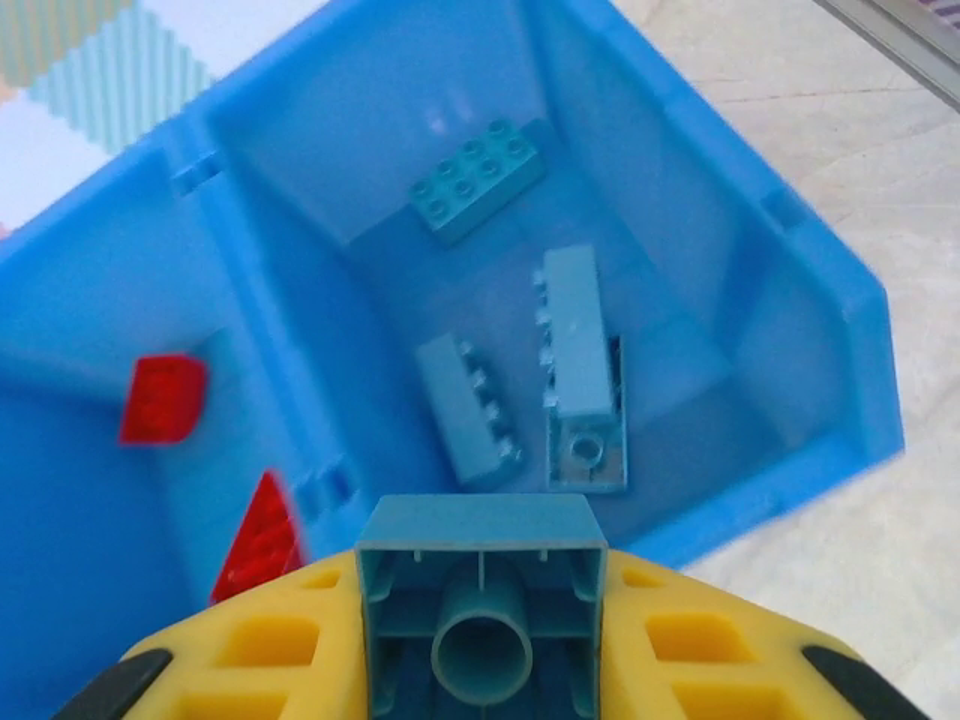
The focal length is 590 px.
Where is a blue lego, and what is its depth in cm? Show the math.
Location: (482, 585)
Edges: (365, 606), (600, 606)
Size in the image = 600 - 365 = 235 px
Actual size ≈ 2.9 cm
Distance from the camera = focal length × actual size / size in the image = 590 × 2.9 / 235 = 7.3 cm
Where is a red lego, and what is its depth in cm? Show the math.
Location: (165, 404)
Edges: (156, 443), (174, 355)
Size in the image = √((174 - 156)² + (443 - 355)²) = 90 px
Actual size ≈ 4.7 cm
Distance from the camera = focal length × actual size / size in the image = 590 × 4.7 / 90 = 30.8 cm
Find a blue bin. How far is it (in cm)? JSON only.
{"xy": [251, 240], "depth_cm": 20.3}
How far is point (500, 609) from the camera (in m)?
0.07
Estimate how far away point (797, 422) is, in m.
0.21
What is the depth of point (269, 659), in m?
0.06
